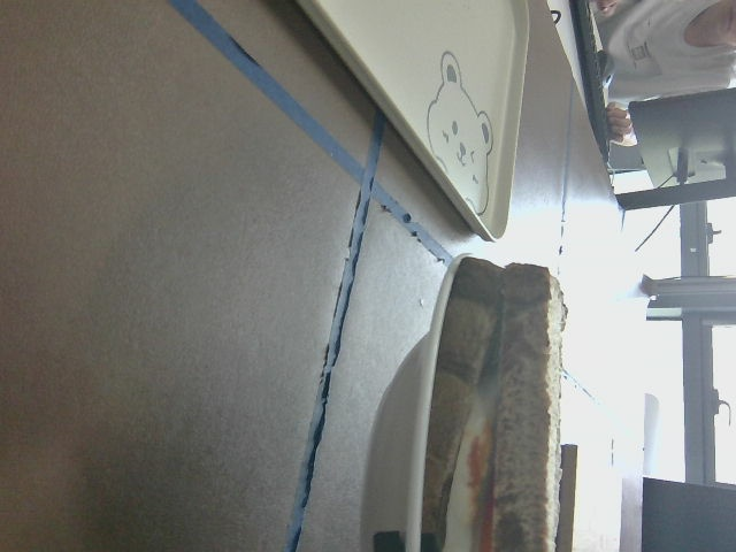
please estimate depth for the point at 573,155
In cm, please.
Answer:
about 73.7 centimetres
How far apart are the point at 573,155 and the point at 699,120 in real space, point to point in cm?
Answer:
about 45.7 centimetres
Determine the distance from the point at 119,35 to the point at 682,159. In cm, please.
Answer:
about 119.3 centimetres
